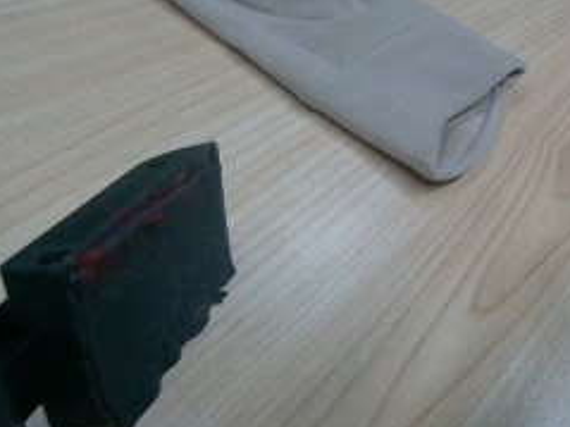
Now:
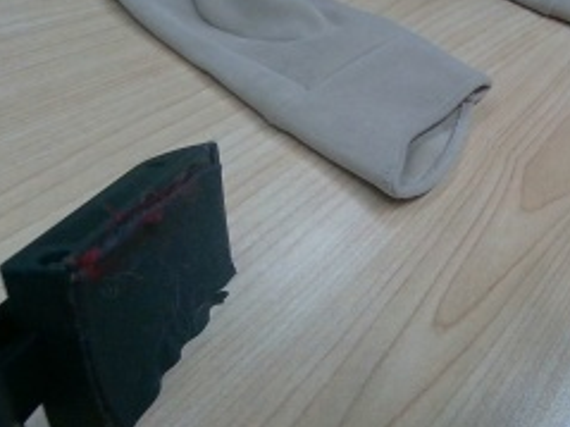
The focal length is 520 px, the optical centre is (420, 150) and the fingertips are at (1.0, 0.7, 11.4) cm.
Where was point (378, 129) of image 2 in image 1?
[413, 110]
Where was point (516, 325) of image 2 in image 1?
[556, 312]
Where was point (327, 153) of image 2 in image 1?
[361, 134]
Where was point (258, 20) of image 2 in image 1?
out of view
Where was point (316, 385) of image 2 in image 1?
[354, 366]
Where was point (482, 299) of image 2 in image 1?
[521, 284]
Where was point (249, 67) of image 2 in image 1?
[280, 46]
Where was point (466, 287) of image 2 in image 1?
[503, 272]
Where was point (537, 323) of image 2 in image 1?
out of view
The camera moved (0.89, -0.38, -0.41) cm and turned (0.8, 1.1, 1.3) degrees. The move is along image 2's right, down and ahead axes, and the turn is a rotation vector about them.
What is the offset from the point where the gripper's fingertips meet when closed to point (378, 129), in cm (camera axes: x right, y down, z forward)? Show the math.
Same point in image 1: (413, 110)
Lens distortion: small
With the camera's turn undone = (413, 110) rotated by (-0.8, -1.1, -1.3) degrees = (402, 118)
Parallax in x = 402 - 378 = 24 px
Pixels from centre = 402 - 420 = -18 px
Depth = (focal length * move right - pixels from centre * move ahead) / parallax = (520 * 0.89 - (-18) * (-0.41)) / 24 = (462.8 - 7.38) / 24 = 455.42 / 24 = 19.0 cm
Right of the camera = (x - centre x) * depth / focal length = (378 - 420) * 19.0 / 520 = -1.5 cm
Down from the camera = (y - centre y) * depth / focal length = (129 - 150) * 19.0 / 520 = -0.8 cm
From the fingertips = (right, down, depth) - fingertips = (-1.5, -0.8, 19.0) - (1.0, 0.7, 11.4) = (-2.5, -1.5, 7.6) cm
Between the fingers? no
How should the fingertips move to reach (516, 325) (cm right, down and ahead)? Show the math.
Same point in image 1: (556, 312)
Lens distortion: small
With the camera's turn undone = (556, 312) rotated by (-0.8, -1.1, -1.3) degrees = (550, 316)
Parallax in x = 550 - 516 = 34 px
Pixels from centre = 550 - 420 = 130 px
Depth = (focal length * move right - pixels from centre * move ahead) / parallax = (520 * 0.89 - 130 * (-0.41)) / 34 = (462.8 - (-53.3)) / 34 = 516.1 / 34 = 15.2 cm
Right of the camera = (x - centre x) * depth / focal length = (516 - 420) * 15.2 / 520 = 2.8 cm
Down from the camera = (y - centre y) * depth / focal length = (325 - 150) * 15.2 / 520 = 5.1 cm
From the fingertips = (right, down, depth) - fingertips = (2.8, 5.1, 15.2) - (1.0, 0.7, 11.4) = (1.8, 4.4, 3.8) cm
Between the fingers? no
